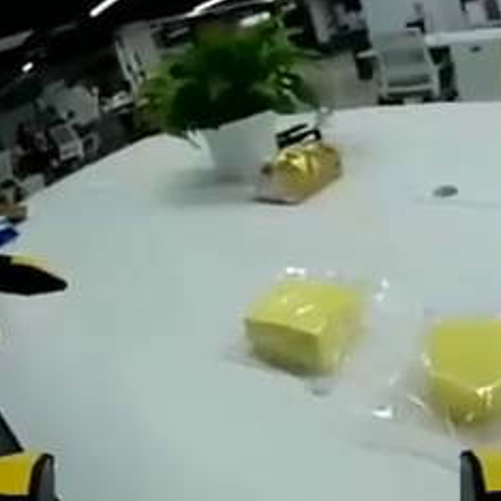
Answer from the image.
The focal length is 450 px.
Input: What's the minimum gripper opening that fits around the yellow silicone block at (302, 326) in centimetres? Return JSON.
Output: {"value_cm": 10.1}
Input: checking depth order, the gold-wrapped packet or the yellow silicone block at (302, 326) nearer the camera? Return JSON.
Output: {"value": "yellow silicone block"}
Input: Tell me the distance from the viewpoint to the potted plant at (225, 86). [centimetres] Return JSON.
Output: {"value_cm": 79.6}
